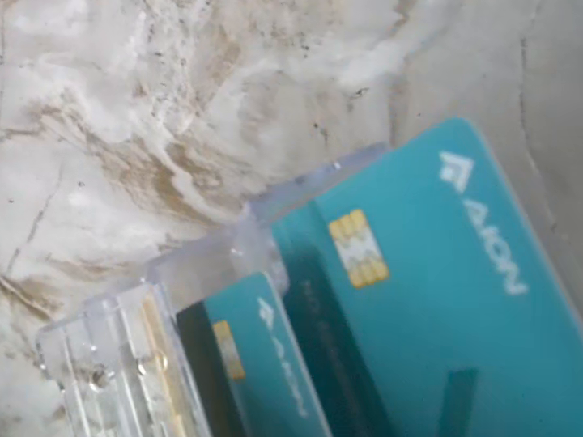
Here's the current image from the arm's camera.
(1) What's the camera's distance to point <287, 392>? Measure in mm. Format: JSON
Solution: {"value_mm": 96}
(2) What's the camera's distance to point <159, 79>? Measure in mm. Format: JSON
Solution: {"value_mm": 194}
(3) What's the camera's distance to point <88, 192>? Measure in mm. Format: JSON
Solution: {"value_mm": 188}
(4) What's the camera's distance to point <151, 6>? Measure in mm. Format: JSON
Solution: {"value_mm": 197}
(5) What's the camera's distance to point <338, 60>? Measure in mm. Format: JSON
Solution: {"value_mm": 195}
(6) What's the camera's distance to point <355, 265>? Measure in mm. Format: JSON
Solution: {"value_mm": 98}
